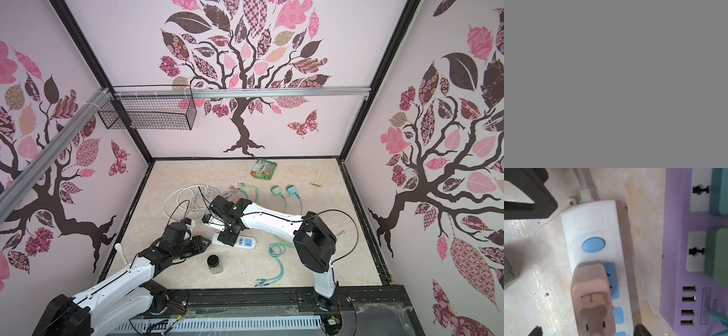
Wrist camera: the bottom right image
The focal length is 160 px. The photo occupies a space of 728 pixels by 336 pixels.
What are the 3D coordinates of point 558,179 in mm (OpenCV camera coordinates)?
(-60, -70, 153)

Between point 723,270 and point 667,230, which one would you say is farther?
point 667,230

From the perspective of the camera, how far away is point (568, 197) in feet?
0.517

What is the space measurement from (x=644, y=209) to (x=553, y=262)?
111 mm

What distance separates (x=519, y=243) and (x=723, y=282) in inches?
7.37

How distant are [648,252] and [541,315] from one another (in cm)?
13.9

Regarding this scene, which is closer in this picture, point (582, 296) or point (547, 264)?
point (582, 296)

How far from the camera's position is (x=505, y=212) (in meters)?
0.088

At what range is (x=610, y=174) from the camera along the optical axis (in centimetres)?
16.0

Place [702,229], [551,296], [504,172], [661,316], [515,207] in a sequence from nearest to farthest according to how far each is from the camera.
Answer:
[504,172], [515,207], [702,229], [551,296], [661,316]

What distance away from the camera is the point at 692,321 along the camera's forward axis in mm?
170

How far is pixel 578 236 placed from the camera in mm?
137

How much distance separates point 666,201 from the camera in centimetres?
17.0

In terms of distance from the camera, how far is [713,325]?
0.558 ft

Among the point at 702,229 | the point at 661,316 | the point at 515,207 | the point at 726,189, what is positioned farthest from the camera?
the point at 661,316

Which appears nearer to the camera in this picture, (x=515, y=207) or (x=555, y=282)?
(x=515, y=207)

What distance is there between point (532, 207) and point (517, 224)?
2.85 inches

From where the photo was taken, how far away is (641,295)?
0.620 feet

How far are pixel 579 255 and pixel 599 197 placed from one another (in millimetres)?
62

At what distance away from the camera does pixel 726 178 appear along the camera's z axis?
0.421 feet

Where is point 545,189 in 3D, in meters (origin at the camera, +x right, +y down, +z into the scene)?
(-0.046, -0.038, 0.094)

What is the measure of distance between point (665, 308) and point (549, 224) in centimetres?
14.8

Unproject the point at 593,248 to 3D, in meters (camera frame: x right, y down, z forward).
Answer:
(-0.021, -0.003, 0.139)
